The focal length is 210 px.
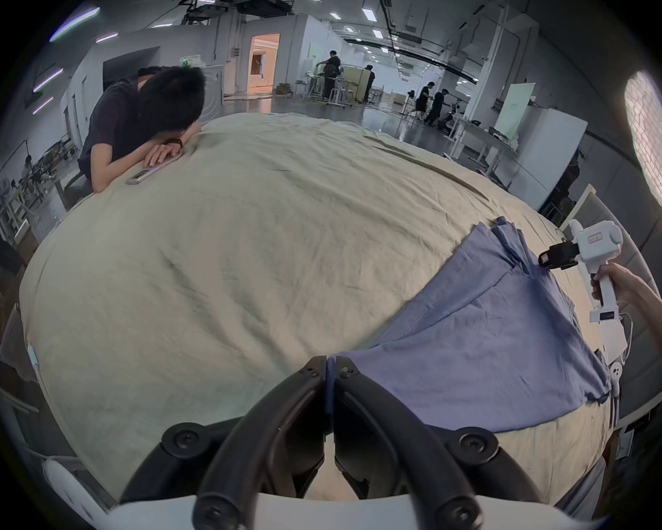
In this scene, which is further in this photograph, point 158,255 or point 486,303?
point 486,303

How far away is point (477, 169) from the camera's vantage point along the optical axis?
283.3 cm

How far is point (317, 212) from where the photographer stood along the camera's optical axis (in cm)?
28.2

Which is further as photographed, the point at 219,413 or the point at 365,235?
the point at 365,235

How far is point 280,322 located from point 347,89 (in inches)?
249.00

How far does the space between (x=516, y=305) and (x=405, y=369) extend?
0.246 m

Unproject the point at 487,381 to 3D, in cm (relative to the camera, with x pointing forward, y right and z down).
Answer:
(15.6, 17.1, 12.7)

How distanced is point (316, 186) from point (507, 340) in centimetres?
37.2

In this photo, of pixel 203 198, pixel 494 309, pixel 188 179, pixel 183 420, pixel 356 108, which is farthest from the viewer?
pixel 356 108

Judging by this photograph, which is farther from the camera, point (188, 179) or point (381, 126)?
point (381, 126)

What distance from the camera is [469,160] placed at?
126.95 inches

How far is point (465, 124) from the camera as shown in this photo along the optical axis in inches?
78.20

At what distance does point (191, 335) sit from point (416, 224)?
33.2 cm

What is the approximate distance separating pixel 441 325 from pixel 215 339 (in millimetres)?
224

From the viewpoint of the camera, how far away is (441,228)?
1.047ft

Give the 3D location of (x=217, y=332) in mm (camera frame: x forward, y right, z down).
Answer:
(156, -99, 58)

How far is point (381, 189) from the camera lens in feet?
1.191

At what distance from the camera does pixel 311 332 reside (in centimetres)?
17.3

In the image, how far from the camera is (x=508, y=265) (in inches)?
11.61

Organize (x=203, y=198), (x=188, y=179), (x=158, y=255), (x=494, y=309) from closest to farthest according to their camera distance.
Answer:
(x=158, y=255)
(x=494, y=309)
(x=203, y=198)
(x=188, y=179)

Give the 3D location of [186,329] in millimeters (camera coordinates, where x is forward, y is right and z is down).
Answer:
(150, -131, 57)

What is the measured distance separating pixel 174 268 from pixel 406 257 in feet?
0.921

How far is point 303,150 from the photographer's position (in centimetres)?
44.0
